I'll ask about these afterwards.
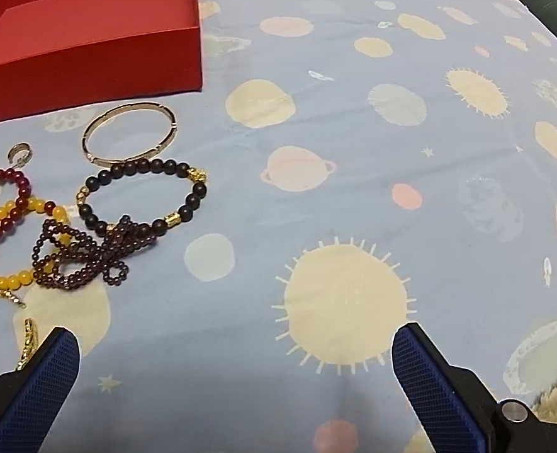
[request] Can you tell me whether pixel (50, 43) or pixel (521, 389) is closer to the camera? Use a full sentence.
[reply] Between pixel (50, 43) and pixel (521, 389), the one closer to the camera is pixel (521, 389).
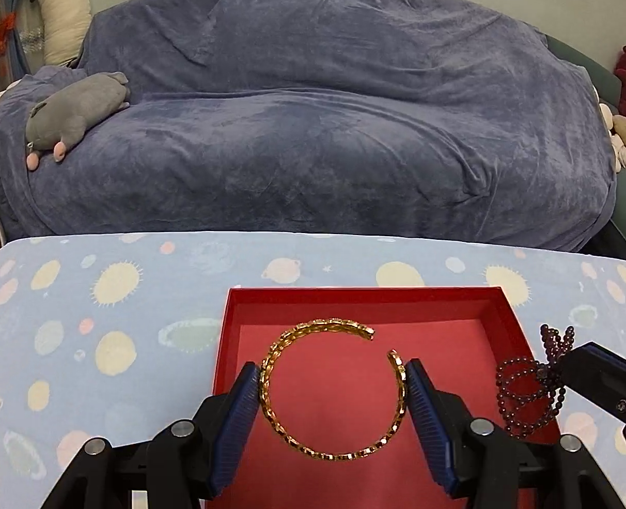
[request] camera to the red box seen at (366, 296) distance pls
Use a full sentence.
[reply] Along the camera's viewing axis, the red box seen at (366, 296) is 25.4 centimetres out.
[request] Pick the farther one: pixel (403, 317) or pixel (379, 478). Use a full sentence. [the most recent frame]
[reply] Depth comparison of pixel (403, 317) and pixel (379, 478): the farther is pixel (403, 317).
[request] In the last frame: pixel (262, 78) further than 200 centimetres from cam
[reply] no
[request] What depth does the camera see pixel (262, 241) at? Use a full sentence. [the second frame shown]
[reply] From the lens, pixel (262, 241) is about 36.2 centimetres away.
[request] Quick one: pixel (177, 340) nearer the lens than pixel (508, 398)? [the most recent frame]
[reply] no
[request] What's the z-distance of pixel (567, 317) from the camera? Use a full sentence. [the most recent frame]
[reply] The z-distance from the camera to pixel (567, 317) is 28.8 centimetres.
